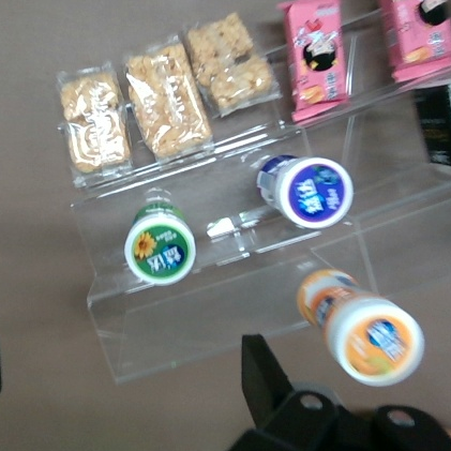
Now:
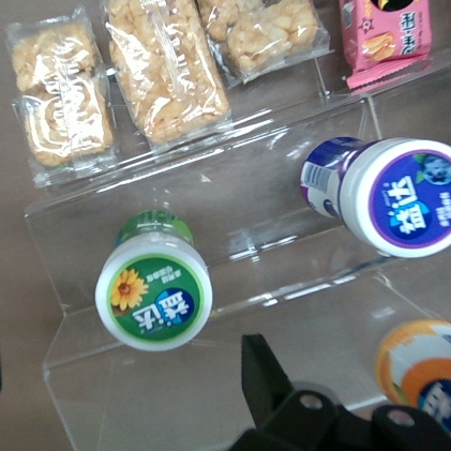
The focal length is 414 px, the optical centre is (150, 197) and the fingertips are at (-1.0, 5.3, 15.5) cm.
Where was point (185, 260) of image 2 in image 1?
[179, 228]
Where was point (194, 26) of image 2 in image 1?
[187, 77]
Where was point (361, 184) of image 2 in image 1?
[283, 183]
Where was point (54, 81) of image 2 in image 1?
[90, 114]
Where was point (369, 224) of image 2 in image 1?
[289, 207]
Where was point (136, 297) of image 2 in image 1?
[149, 249]
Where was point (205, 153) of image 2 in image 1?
[194, 164]
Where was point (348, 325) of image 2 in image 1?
[283, 273]
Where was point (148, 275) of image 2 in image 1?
[157, 236]
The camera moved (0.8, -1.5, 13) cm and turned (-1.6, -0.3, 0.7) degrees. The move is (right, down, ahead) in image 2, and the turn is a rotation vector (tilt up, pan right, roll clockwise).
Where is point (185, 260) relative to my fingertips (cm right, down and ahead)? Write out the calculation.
In image 1: (179, 228)
Lens distortion: small
With the camera's turn undone = (179, 228) rotated by (1.6, 0.3, -0.7) degrees = (181, 216)
Parallax in y = 216 - 260 = -44 px
Pixels from centre = 216 - 197 = 19 px
Depth = (focal length × move down - pixels from centre × move ahead) / parallax = (414 × (-1.5) - 19 × 13) / (-44) = (-621 - 247) / (-44) = -868 / (-44) = 19.7 cm
Right of the camera = (x - centre x) × depth / focal length = (185 - 150) × 19.7 / 414 = 1.7 cm
Down from the camera = (y - centre y) × depth / focal length = (260 - 197) × 19.7 / 414 = 3.0 cm
From the fingertips = (right, down, depth) - fingertips = (1.7, 3.0, 19.7) - (-1.0, 5.3, 15.5) = (2.7, -2.3, 4.2) cm
Would the fingertips close on that exact spot? no
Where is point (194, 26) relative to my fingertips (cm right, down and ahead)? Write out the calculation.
In image 1: (187, 77)
Lens distortion: small
With the camera's turn undone = (187, 77) rotated by (1.6, 0.3, -0.7) degrees = (188, 64)
Parallax in y = 64 - 26 = 38 px
Pixels from centre = 64 - 197 = -133 px
Depth = (focal length × move down - pixels from centre × move ahead) / parallax = (414 × (-1.5) - (-133) × 13) / 38 = (-621 - (-1729)) / 38 = 1108 / 38 = 29.2 cm
Right of the camera = (x - centre x) × depth / focal length = (194 - 150) × 29.2 / 414 = 3.1 cm
Down from the camera = (y - centre y) × depth / focal length = (26 - 197) × 29.2 / 414 = -12.1 cm
From the fingertips = (right, down, depth) - fingertips = (3.1, -12.1, 29.2) - (-1.0, 5.3, 15.5) = (4.1, -17.4, 13.7) cm
Would the fingertips close on that exact spot? no
